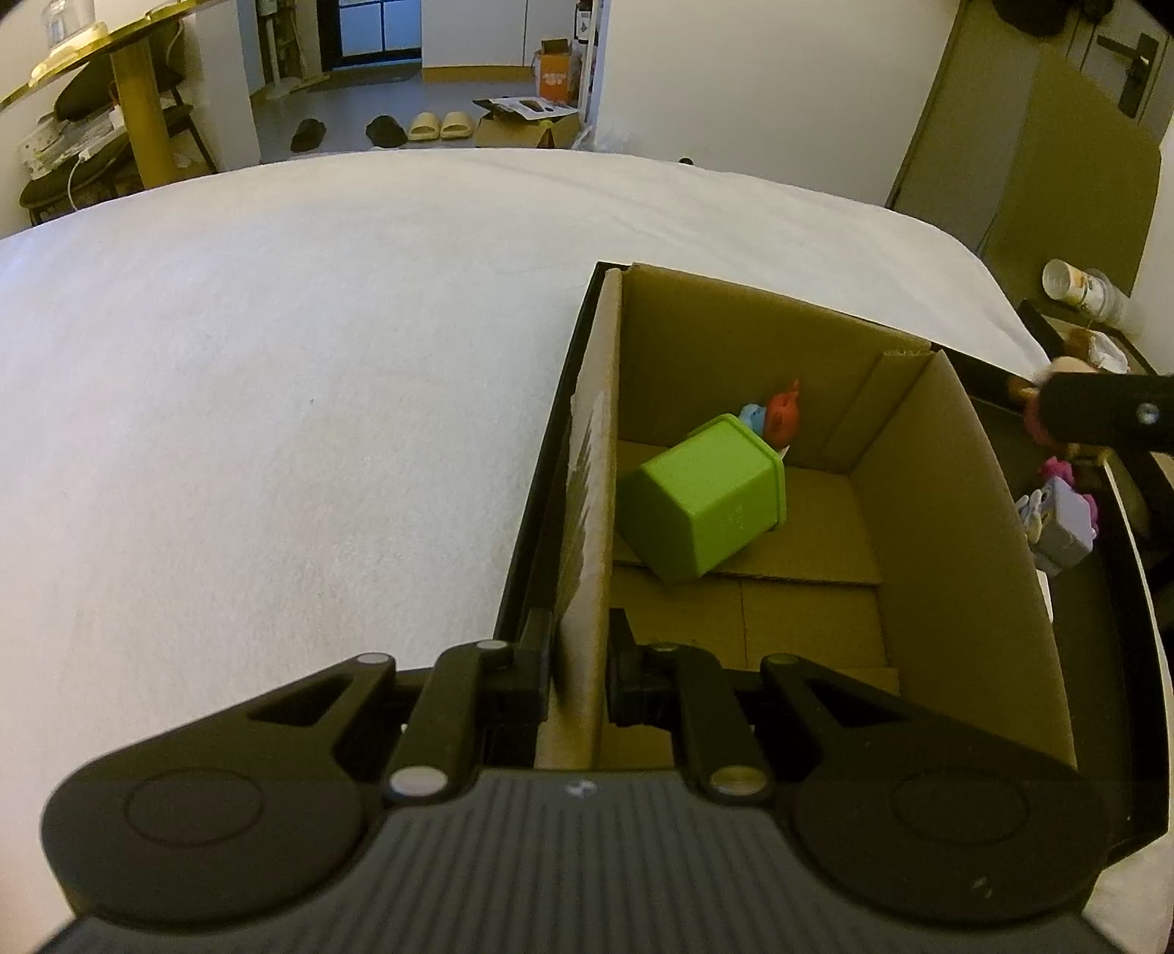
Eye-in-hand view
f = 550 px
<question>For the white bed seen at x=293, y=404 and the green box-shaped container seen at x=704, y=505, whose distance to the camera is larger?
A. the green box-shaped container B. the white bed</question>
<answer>B</answer>
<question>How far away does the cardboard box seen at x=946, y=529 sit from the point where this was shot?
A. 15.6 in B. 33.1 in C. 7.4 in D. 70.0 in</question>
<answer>C</answer>
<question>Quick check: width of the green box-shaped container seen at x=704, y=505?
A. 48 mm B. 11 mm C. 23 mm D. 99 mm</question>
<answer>A</answer>
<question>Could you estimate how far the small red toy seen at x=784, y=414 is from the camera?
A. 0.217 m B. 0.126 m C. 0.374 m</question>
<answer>A</answer>
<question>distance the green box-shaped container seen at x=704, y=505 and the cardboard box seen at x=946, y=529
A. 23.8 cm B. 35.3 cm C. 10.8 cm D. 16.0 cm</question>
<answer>C</answer>
